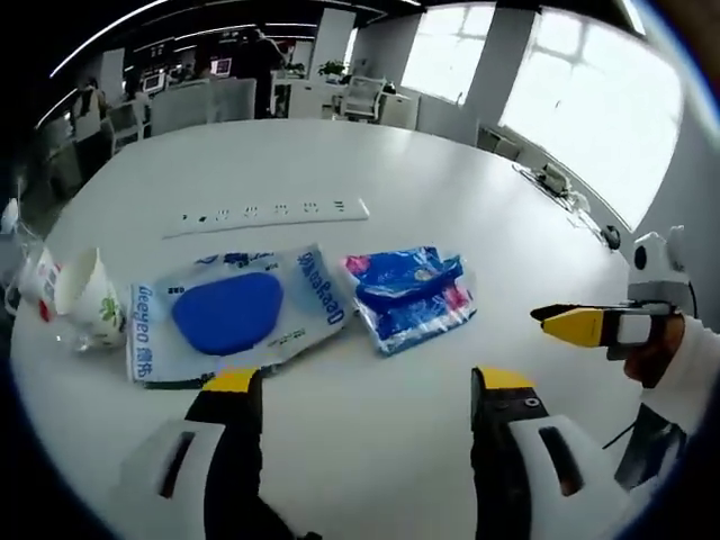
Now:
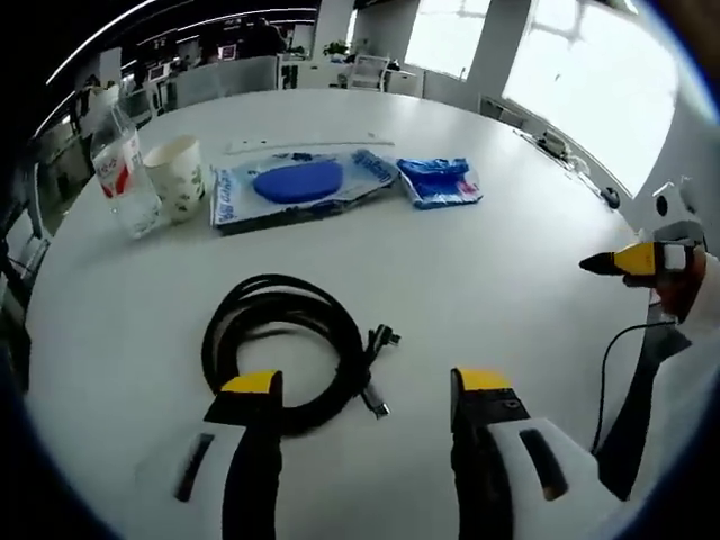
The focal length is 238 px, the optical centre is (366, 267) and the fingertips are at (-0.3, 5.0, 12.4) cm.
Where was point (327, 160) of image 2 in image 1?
[267, 268]
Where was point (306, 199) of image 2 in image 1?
[234, 350]
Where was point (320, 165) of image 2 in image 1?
[254, 282]
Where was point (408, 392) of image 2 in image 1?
out of view
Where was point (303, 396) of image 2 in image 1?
out of view
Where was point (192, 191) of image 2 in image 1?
[108, 328]
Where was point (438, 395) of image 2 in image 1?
out of view
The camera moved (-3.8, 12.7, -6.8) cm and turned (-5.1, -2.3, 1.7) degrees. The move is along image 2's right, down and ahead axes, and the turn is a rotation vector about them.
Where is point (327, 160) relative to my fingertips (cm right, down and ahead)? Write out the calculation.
Match in image 1: (267, 268)
Lens distortion: too large to triangulate
Depth ~ 29.3 cm
Right of the camera ~ -5.2 cm
Down from the camera ~ -14.3 cm
Offset = (right, down, depth) - fingertips = (-5.2, -14.3, 29.3) - (-0.3, 5.0, 12.4) = (-4.9, -19.3, 16.9) cm
Between the fingers? no
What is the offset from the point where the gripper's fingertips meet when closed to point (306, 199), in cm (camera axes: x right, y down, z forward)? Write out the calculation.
Match in image 1: (234, 350)
Lens distortion: too large to triangulate
Depth ~ 23.6 cm
Right of the camera ~ -6.3 cm
Down from the camera ~ -7.1 cm
Offset = (right, down, depth) - fingertips = (-6.3, -7.1, 23.6) - (-0.3, 5.0, 12.4) = (-6.0, -12.1, 11.2) cm
Between the fingers? no
